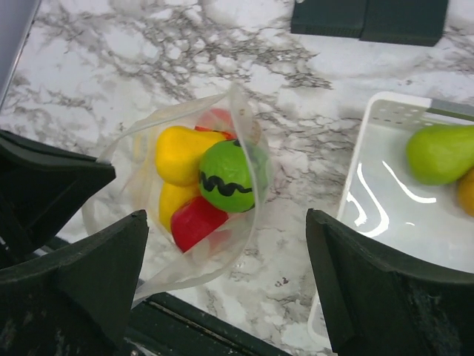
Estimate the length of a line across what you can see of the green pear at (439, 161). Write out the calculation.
Actual size ≈ 6.9 cm
Endpoints: (439, 124), (439, 184)
Size in pixels = 184 - 124 = 60 px
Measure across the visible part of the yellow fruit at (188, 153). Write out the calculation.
Actual size ≈ 6.9 cm
Endpoints: (183, 186), (192, 130)
Size in pixels = sqrt((192 - 183)^2 + (186 - 130)^2) = 57 px
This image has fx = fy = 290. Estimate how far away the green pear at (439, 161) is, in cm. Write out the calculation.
Distance from the camera = focal length * actual size / size in pixels = 290 * 6.9 / 60 = 33.4 cm
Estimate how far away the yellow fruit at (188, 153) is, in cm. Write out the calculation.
Distance from the camera = focal length * actual size / size in pixels = 290 * 6.9 / 57 = 35.1 cm
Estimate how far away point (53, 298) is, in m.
0.074
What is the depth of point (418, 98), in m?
0.318
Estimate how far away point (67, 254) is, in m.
0.091
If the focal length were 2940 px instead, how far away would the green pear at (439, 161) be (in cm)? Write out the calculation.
Distance from the camera = focal length * actual size / size in pixels = 2940 * 6.9 / 60 = 338.1 cm
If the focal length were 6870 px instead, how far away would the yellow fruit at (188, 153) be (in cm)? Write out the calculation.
Distance from the camera = focal length * actual size / size in pixels = 6870 * 6.9 / 57 = 831.6 cm
